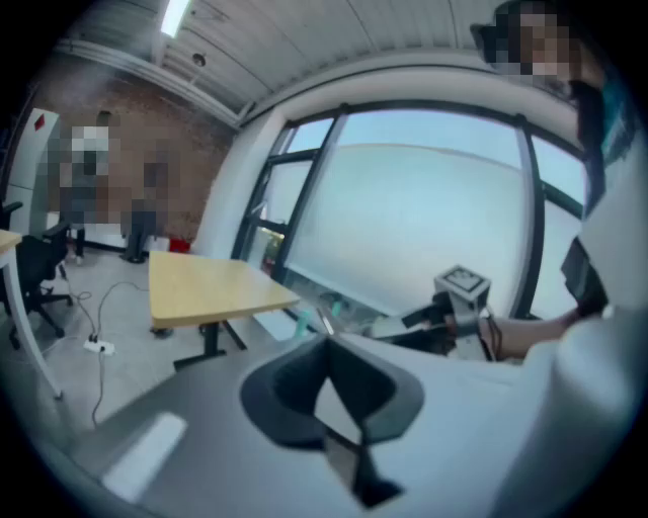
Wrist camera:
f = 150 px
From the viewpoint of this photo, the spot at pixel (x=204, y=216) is 2.25 metres away.
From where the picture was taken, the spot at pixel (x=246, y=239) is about 2.00 metres away.
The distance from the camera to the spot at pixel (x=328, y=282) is 1.22 metres.
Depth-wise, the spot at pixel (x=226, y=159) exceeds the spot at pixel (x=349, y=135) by 0.89 metres.
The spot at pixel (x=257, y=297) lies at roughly 0.62 metres from the camera.
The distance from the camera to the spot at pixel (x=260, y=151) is 1.73 metres.
